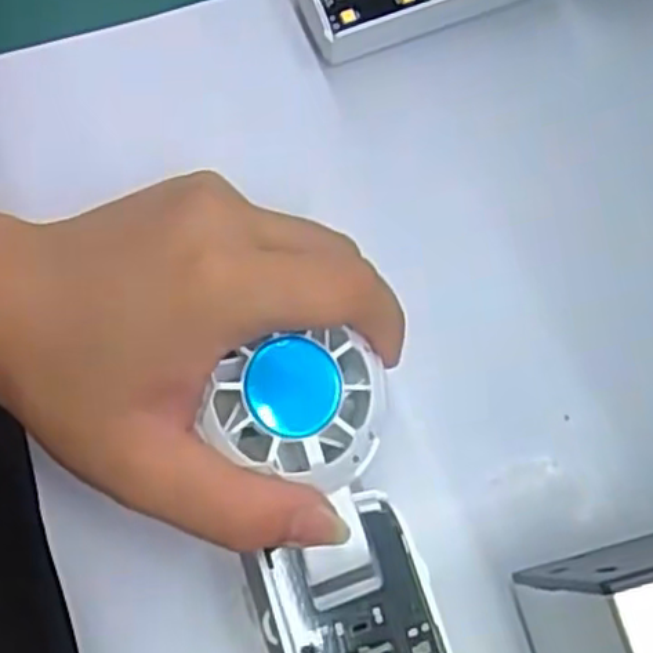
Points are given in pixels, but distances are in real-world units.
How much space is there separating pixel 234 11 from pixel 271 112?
0.157ft

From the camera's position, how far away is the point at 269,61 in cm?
34.6

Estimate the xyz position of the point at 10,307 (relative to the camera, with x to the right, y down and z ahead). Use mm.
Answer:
(-95, -7, 248)

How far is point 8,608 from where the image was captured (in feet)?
1.244

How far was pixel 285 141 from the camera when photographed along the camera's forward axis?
37.2cm

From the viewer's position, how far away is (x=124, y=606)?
28.5cm

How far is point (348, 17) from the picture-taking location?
313 millimetres

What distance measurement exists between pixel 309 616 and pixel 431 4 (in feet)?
0.720

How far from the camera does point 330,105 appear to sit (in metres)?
0.359

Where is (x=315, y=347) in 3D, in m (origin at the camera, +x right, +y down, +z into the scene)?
(-0.004, 0.004, 0.247)

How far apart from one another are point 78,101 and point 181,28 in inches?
2.15

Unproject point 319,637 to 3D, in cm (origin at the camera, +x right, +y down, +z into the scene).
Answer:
(-0.3, 8.3, 25.5)

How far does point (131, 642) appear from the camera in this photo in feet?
0.931

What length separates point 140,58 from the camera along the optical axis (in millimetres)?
337

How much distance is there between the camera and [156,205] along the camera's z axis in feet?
0.810
